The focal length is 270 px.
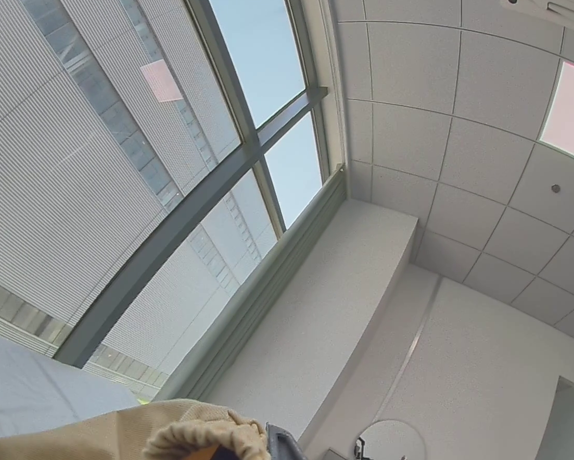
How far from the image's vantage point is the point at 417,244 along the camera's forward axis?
2841 millimetres

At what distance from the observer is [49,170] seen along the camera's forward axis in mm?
849

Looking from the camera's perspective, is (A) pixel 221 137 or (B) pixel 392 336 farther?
(B) pixel 392 336

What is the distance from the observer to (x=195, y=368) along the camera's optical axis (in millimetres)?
1567

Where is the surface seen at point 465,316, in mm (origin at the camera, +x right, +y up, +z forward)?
(1992, -854, 2601)

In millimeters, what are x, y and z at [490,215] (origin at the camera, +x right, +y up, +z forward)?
(1722, 195, 2045)

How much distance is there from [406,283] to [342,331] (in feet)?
4.458

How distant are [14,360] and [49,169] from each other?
749 millimetres

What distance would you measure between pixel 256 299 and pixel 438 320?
202.6 cm

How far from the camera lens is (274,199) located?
2.129 meters

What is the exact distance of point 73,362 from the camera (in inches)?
36.06

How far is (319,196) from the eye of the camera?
8.177ft

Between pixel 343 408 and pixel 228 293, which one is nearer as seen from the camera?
pixel 228 293

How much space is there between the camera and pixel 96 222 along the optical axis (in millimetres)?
1083

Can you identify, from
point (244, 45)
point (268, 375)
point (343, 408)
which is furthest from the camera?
point (343, 408)

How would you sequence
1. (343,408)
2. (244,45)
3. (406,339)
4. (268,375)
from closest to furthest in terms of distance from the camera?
(244,45) < (268,375) < (343,408) < (406,339)

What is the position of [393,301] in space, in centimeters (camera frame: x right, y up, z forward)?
(119.2, -74.8, 284.5)

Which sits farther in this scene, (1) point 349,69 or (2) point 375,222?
(2) point 375,222

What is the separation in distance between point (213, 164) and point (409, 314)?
245.2 centimetres

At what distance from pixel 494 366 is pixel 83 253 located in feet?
11.699

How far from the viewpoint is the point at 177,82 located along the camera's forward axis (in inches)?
50.16

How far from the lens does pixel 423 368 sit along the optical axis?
7.654 feet

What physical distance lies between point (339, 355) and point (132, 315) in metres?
1.476
